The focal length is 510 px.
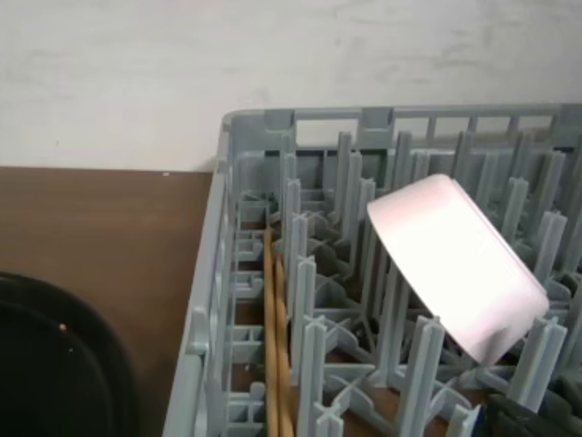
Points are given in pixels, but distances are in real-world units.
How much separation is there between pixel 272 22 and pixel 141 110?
7.29 inches

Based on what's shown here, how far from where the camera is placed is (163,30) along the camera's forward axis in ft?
1.86

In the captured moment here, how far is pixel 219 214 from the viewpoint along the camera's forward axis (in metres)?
0.31

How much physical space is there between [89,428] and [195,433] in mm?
139

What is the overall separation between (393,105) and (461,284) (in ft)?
1.18

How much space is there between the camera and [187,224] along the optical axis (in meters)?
0.52

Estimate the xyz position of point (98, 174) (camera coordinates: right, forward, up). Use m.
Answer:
(-0.245, 0.630, 0.056)

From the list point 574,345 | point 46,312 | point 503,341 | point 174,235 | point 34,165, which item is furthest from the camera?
point 34,165

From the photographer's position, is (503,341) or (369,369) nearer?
(503,341)

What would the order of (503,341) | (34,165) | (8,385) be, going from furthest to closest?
(34,165)
(8,385)
(503,341)

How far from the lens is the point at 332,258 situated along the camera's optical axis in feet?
1.40

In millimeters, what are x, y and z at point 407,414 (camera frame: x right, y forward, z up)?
(59, 273, -101)

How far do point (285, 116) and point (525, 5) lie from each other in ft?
0.86

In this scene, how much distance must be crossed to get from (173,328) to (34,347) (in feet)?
0.33

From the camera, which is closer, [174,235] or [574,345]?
[574,345]

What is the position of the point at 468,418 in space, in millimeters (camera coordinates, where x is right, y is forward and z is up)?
(70, 214, -80)

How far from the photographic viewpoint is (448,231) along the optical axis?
29.6 cm

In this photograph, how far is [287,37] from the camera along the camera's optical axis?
56.9 centimetres

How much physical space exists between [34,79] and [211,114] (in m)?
0.22

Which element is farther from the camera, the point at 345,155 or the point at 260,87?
the point at 260,87

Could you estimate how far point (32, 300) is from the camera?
37.4cm

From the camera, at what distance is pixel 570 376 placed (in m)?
0.33

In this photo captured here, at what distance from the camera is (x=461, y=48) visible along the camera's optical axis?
1.876ft
